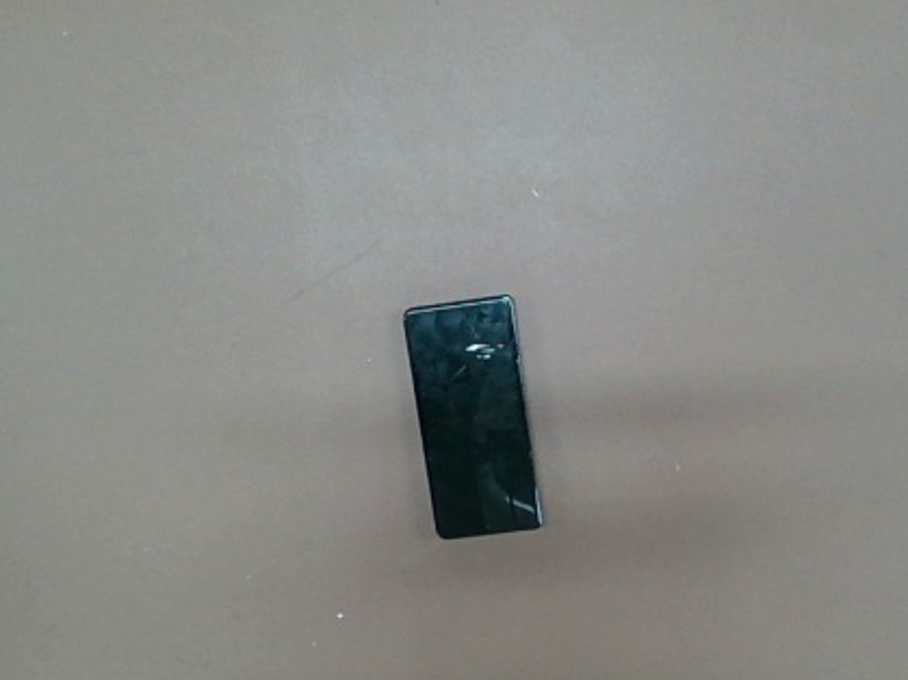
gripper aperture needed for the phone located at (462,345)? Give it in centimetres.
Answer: 6.9 centimetres
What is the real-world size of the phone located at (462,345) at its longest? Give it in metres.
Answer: I'd say 0.158 metres.
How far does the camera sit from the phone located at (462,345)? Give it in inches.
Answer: 21.7 inches from the camera.
